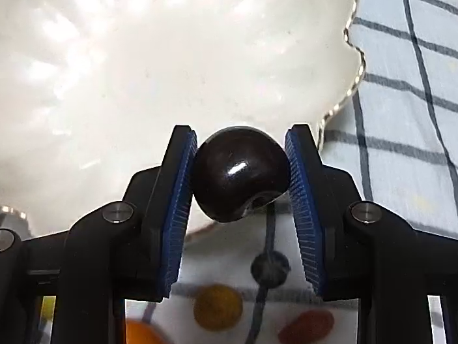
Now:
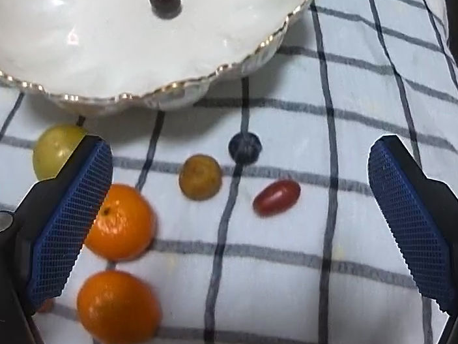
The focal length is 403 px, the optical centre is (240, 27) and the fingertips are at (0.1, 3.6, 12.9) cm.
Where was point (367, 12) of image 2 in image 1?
[414, 75]
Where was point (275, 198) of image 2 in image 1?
[306, 329]
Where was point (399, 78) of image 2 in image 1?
[452, 167]
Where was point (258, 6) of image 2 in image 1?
[283, 78]
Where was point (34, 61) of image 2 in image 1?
[21, 152]
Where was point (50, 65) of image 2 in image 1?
[39, 156]
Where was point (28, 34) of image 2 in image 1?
[12, 115]
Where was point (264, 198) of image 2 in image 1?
[293, 329]
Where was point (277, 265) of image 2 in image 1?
out of view
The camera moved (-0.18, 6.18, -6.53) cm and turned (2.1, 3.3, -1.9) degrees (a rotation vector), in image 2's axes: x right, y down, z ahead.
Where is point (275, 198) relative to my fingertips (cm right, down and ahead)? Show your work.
In image 1: (306, 329)
Lens distortion: too large to triangulate
Depth ≈ 21.9 cm
Right of the camera ≈ 2.1 cm
Down from the camera ≈ 10.0 cm
Offset = (right, down, depth) - fingertips = (2.1, 10.0, 21.9) - (0.1, 3.6, 12.9) = (2.0, 6.4, 9.0) cm
Would the fingertips close on that exact spot? no
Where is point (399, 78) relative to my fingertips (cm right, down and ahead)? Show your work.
In image 1: (452, 167)
Lens distortion: too large to triangulate
Depth ≈ 28.1 cm
Right of the camera ≈ 11.8 cm
Down from the camera ≈ 3.8 cm
Offset = (right, down, depth) - fingertips = (11.8, 3.8, 28.1) - (0.1, 3.6, 12.9) = (11.7, 0.2, 15.2) cm
Would the fingertips close on that exact spot? no
